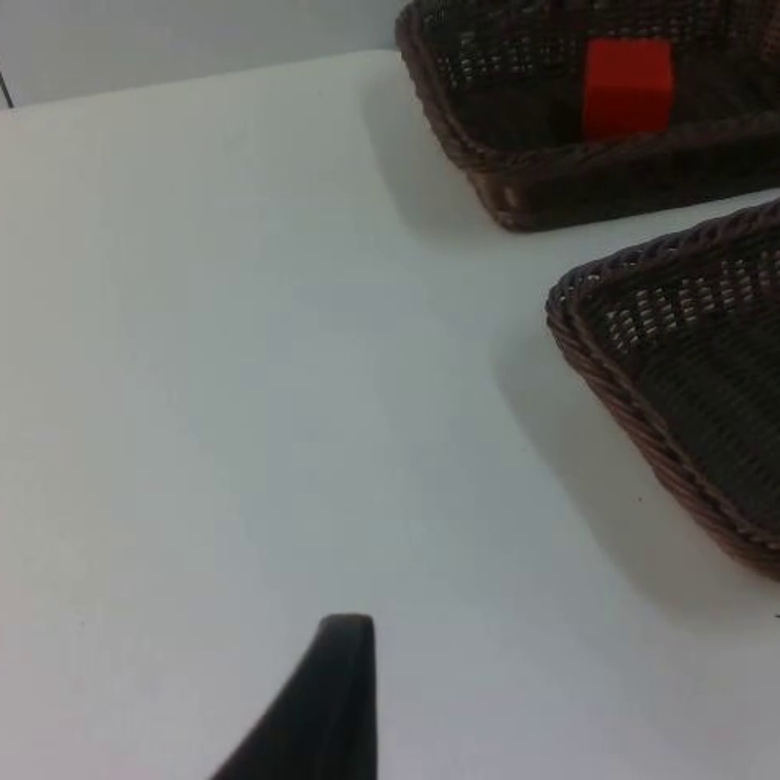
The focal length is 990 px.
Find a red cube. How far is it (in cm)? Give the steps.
Position in the image: (629, 73)
Opposite edges: (585, 90), (673, 90)
Size in pixels = 673 - 585 = 88 px
Real size ≈ 5.0 cm
Distance from the camera = focal length × real size / size in pixels = 990 × 5.0 / 88 = 56.2 cm
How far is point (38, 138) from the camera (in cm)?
69.3
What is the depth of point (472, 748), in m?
0.405
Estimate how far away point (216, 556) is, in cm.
46.9
